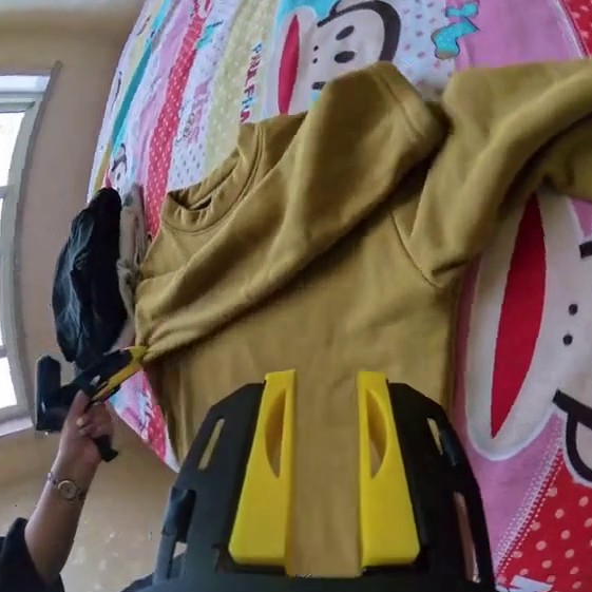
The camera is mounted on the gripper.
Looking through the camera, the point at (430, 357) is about 8in away.
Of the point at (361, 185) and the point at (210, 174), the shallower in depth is the point at (361, 185).
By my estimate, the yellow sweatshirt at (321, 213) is 10in from the camera.
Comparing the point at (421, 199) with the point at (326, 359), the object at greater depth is the point at (326, 359).
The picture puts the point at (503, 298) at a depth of 7in.
